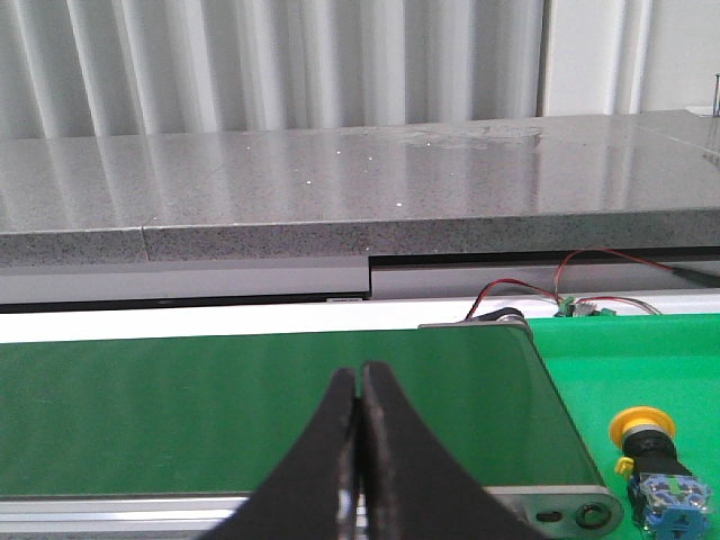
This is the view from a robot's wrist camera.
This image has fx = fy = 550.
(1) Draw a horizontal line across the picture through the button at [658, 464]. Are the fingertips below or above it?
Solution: above
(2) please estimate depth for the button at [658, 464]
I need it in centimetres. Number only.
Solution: 33
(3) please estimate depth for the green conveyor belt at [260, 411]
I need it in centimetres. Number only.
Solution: 32
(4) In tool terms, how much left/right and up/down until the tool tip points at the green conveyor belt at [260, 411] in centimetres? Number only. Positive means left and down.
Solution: (6, 13)
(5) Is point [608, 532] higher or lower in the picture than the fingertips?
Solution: lower
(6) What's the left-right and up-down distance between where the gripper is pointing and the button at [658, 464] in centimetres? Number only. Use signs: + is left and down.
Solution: (-17, 16)
